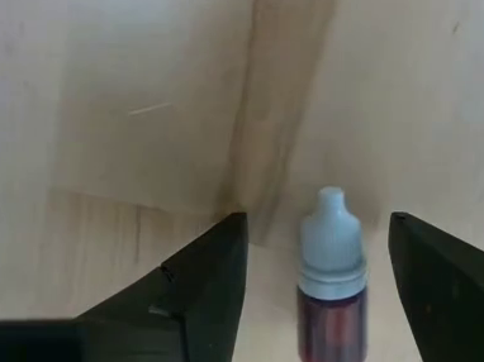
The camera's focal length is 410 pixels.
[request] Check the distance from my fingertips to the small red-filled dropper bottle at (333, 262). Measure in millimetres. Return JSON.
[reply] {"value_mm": 10}
